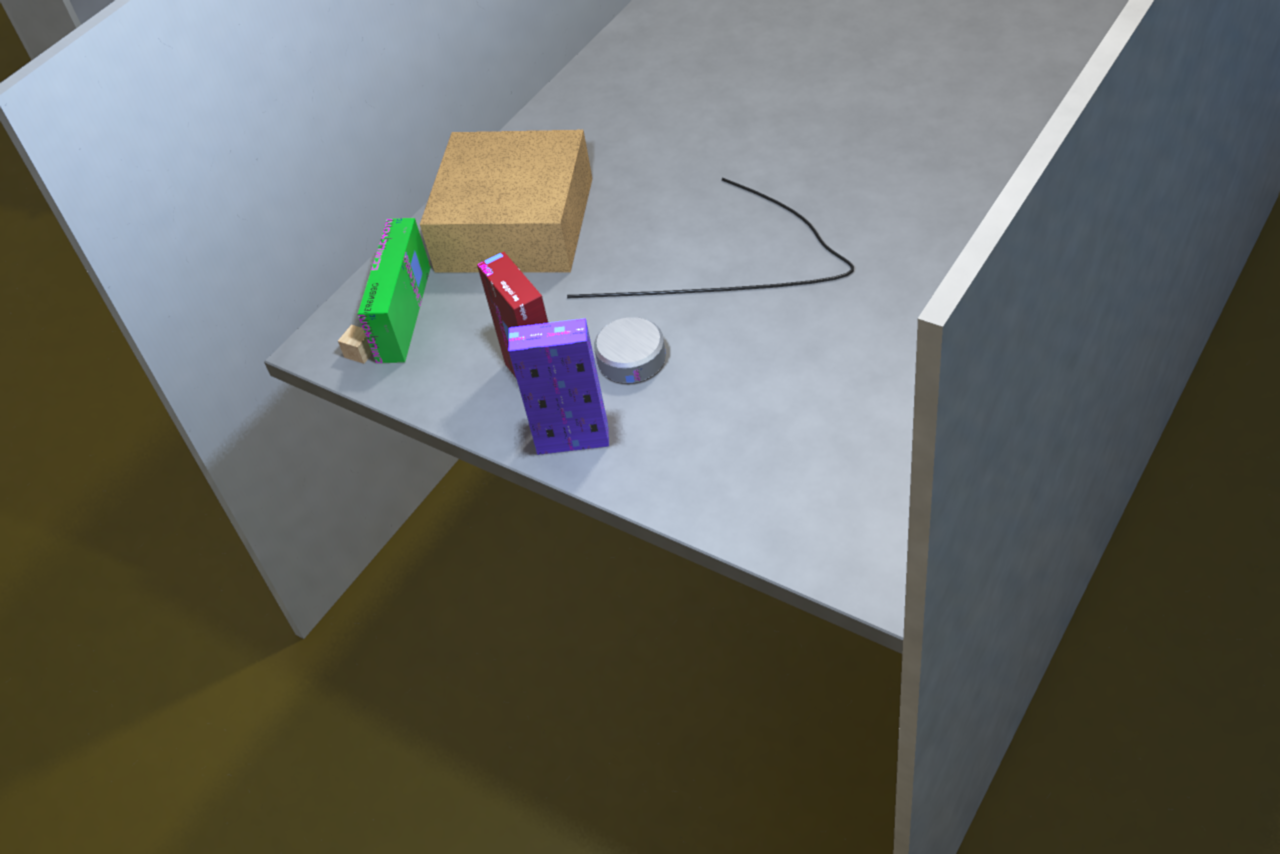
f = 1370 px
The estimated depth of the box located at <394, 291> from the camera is 1.68m.
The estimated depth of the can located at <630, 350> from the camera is 1.64m.
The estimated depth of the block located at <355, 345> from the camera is 1.71m.
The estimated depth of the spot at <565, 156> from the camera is 1.82m.
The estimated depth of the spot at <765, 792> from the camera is 2.20m.
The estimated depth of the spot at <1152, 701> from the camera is 2.23m.
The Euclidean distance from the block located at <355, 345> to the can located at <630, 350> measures 0.35m.
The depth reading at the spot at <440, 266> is 1.81m.
